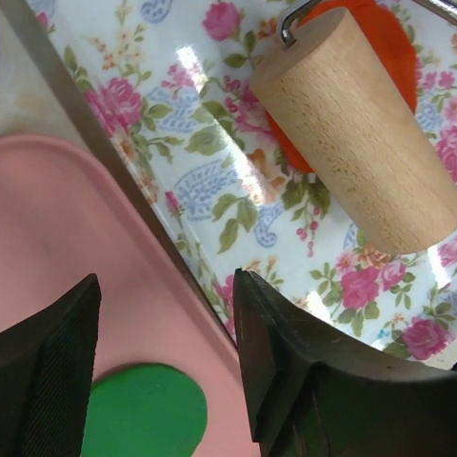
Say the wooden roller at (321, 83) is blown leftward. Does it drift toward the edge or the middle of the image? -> the middle
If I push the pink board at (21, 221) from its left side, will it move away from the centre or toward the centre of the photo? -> toward the centre
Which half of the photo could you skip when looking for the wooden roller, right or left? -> left
